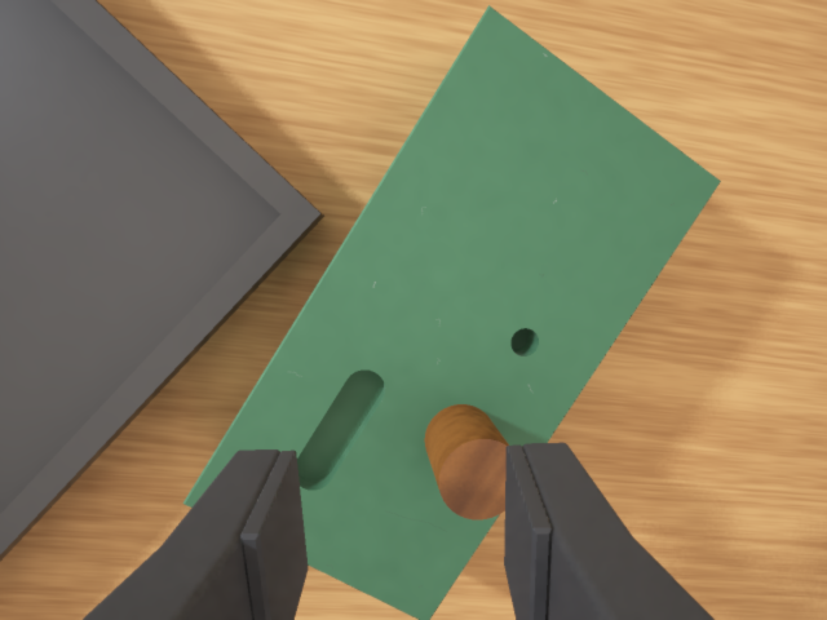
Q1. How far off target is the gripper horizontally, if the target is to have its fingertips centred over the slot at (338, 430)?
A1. 1.3 centimetres

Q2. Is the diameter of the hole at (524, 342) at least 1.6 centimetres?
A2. No

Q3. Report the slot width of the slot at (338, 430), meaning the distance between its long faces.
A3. 1.0 centimetres

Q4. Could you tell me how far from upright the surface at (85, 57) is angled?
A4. 90 deg

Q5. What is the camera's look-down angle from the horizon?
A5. 79 deg

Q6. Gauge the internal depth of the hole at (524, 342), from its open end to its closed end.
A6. 0.8 centimetres

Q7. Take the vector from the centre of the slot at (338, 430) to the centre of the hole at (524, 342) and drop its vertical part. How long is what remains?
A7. 5.2 centimetres

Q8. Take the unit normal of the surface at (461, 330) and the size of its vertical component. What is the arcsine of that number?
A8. 90 deg

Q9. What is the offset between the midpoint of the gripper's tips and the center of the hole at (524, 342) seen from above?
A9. 3.9 centimetres

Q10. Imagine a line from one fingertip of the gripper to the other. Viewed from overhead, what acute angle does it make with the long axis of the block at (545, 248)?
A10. 56 deg

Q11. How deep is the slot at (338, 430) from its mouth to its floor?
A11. 0.6 centimetres

